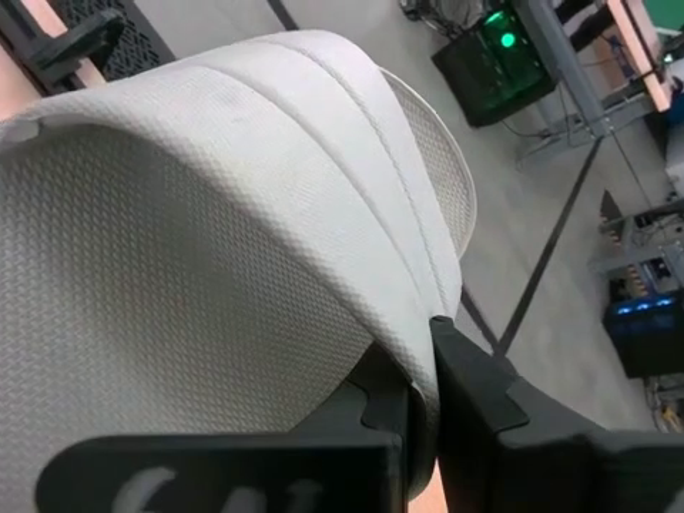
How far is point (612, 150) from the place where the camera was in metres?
4.35

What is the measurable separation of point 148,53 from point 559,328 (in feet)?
8.87

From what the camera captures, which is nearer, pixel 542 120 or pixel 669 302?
pixel 669 302

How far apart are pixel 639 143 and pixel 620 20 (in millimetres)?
3265

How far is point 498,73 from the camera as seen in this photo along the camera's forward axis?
2.45 m

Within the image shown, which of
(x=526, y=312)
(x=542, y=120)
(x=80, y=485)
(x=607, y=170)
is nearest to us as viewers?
(x=80, y=485)

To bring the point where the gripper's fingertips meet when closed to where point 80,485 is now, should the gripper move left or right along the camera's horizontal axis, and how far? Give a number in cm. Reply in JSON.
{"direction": "left", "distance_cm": 3.8}

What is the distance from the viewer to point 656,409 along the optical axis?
317.4 cm

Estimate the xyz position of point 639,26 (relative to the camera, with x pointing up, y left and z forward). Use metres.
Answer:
(1.167, -1.504, 2.233)

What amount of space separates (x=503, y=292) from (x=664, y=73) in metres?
1.44

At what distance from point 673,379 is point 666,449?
4060 mm

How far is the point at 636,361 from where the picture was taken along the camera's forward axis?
2.92 meters

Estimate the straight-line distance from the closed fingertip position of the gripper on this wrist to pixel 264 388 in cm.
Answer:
5.6

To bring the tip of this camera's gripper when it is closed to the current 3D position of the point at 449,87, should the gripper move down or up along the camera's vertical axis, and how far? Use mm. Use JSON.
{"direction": "up", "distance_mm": 979}

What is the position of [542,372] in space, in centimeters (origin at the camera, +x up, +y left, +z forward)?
(-60.7, -104.5, 233.4)

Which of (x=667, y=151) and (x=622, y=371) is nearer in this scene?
(x=622, y=371)

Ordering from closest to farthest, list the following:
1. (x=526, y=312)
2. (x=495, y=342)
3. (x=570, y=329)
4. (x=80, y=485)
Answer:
(x=80, y=485) < (x=495, y=342) < (x=526, y=312) < (x=570, y=329)

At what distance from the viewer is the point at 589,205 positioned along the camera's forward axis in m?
3.50

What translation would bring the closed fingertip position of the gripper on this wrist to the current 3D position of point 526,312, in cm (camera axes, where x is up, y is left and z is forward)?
(-28.3, -97.5, 230.8)

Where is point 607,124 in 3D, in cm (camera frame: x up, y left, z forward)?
(75.3, -151.7, 253.4)

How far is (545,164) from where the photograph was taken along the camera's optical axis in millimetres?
3170

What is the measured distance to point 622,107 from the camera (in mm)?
2459

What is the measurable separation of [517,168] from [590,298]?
102.4 centimetres

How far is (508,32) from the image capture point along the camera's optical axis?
233.6 centimetres

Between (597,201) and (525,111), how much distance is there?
1.22 m

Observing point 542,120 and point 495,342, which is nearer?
point 495,342

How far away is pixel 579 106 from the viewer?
2.53m
